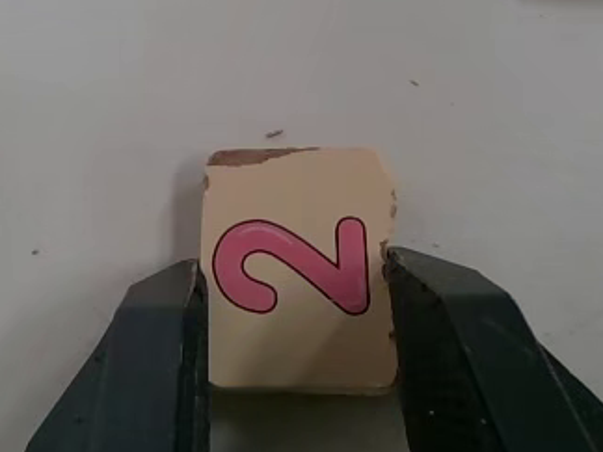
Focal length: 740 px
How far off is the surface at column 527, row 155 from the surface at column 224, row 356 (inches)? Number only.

2.3

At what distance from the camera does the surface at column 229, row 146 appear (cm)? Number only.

11.6

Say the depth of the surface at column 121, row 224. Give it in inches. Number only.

4.3

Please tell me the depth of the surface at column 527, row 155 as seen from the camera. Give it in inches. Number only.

4.7

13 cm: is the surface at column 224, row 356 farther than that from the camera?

no

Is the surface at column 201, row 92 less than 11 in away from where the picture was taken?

yes

